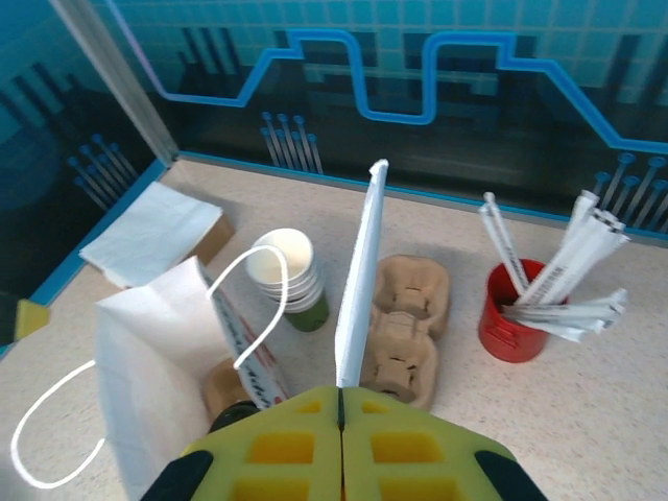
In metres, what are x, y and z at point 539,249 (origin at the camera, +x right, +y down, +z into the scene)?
(0.329, -0.008, 0.657)

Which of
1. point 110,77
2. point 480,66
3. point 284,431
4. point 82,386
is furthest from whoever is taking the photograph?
point 110,77

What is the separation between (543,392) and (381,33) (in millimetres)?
541

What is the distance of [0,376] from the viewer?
703 mm

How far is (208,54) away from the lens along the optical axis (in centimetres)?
74.5

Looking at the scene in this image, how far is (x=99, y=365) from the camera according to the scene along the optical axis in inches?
14.62

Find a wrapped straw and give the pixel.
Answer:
(360, 271)

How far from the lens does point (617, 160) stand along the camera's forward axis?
583 millimetres

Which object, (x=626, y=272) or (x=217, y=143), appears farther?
(x=217, y=143)

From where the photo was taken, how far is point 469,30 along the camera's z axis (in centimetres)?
53.1

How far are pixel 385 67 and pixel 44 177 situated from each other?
685mm

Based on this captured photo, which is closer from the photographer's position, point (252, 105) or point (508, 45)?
point (508, 45)

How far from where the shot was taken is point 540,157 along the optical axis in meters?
0.63

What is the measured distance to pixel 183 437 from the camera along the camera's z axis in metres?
0.45

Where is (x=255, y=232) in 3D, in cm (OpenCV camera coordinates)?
(-15.6, -4.4, 79.7)

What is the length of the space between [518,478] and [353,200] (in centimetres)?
75.6

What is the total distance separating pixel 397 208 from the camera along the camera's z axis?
2.514ft

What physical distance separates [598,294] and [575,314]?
0.24 metres
